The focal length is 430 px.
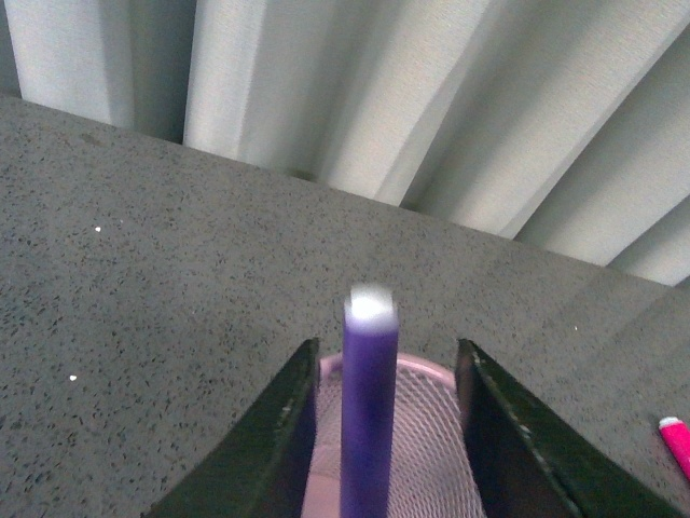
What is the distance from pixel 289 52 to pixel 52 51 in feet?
0.527

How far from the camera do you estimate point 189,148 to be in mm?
349

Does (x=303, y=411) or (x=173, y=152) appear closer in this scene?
(x=303, y=411)

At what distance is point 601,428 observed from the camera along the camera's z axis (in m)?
0.290

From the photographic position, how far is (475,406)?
3.51 inches

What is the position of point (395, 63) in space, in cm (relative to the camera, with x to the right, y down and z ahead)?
(3.7, -14.9, 31.5)

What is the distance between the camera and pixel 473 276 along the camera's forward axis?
367 millimetres

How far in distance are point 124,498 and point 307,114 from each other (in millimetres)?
302

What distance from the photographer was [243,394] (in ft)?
0.698

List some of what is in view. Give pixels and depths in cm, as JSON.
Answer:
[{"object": "cup", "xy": [423, 373], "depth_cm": 13.0}, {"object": "purple pen", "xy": [369, 410], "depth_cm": 10.9}]

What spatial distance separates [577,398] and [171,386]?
26.9 centimetres

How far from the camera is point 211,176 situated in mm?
334

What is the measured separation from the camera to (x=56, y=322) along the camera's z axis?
0.672 feet

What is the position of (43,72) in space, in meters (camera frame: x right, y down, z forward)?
(-0.215, -0.137, 0.304)

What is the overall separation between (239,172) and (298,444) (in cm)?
30.4

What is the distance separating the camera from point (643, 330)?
40.6cm

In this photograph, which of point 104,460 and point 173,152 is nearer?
point 104,460

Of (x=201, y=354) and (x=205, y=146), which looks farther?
(x=205, y=146)
